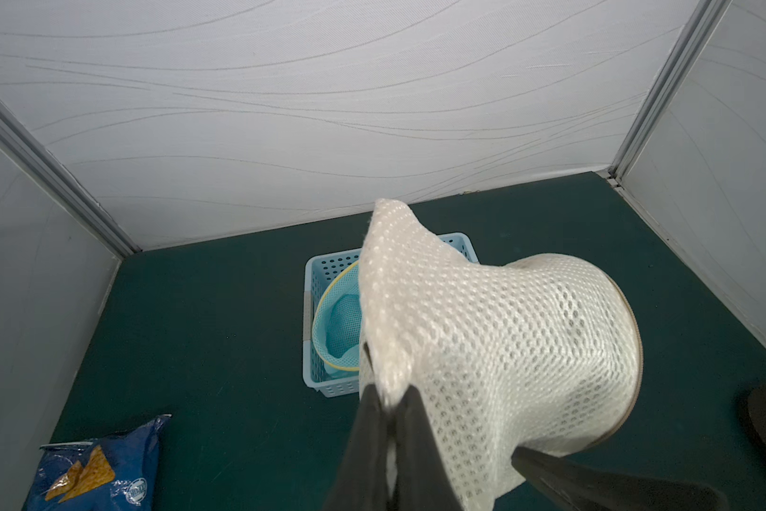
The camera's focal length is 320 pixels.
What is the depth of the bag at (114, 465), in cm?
43.9
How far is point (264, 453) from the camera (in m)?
0.46
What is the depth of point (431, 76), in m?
0.57
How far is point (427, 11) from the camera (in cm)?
49.7
